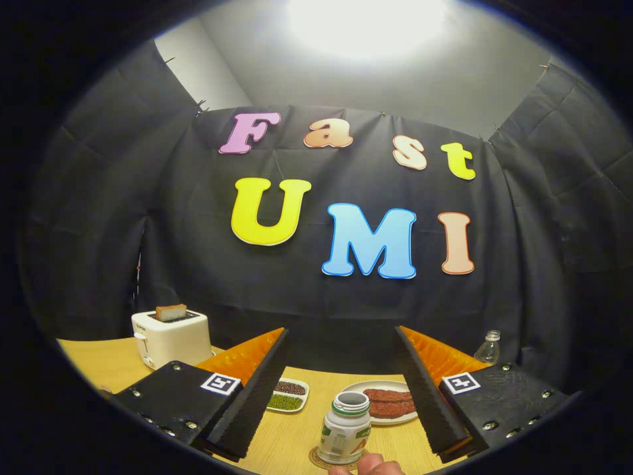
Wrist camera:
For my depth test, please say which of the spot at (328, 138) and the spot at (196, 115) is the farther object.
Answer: As for the spot at (328, 138) and the spot at (196, 115), the farther away is the spot at (196, 115).
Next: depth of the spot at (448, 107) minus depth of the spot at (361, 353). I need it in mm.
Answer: The spot at (448, 107) sits deeper in the scene than the spot at (361, 353), by 744 millimetres.
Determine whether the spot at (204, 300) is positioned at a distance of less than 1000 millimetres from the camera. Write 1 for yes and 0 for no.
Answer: 1
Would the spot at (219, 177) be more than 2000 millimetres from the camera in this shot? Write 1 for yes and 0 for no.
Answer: 0
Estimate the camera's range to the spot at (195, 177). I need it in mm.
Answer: The depth of the spot at (195, 177) is 979 millimetres.
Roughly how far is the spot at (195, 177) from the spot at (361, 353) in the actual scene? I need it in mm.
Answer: distance from the spot at (195, 177) to the spot at (361, 353) is roughly 1200 millimetres
